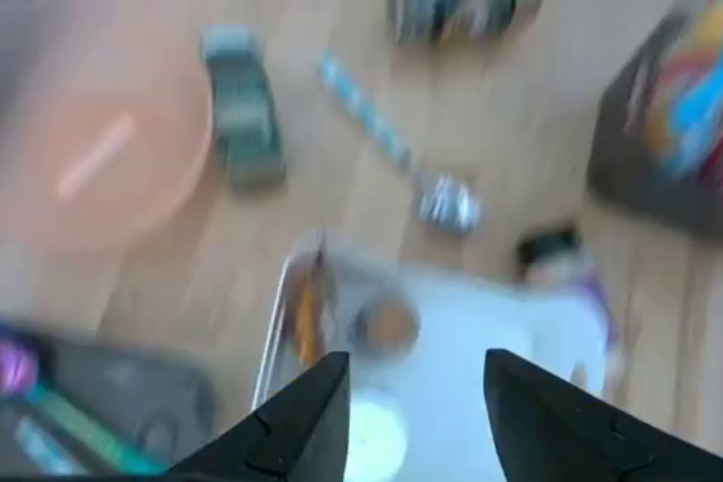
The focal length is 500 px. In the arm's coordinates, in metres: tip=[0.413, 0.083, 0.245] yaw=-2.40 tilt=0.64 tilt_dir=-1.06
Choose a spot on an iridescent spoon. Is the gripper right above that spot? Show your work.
Iridescent spoon: pixel (447, 203)
Where the gripper would land: (325, 400)
Error right in the image ~ 0.082 m
Error up in the image ~ 0.139 m
Image right, in the arm's axes = (cos(yaw), sin(yaw)) = (cos(-2.40), sin(-2.40)) = (-0.737, -0.675)
Image up, in the arm's axes = (-sin(yaw), cos(yaw)) = (0.675, -0.737)
Move = error right * image right + error up * image up = 0.082 * (-0.737, -0.675) + 0.139 * (0.675, -0.737) = (0.033, -0.158) m
Target = tip + move = (0.413, 0.083) + (0.033, -0.158) = (0.446, -0.075) m
Distance to move = sqrt(0.033**2 + (-0.158)**2) = 0.161 m
Lined up (within 0.02 m)? 0.161 >= 0.02, so no
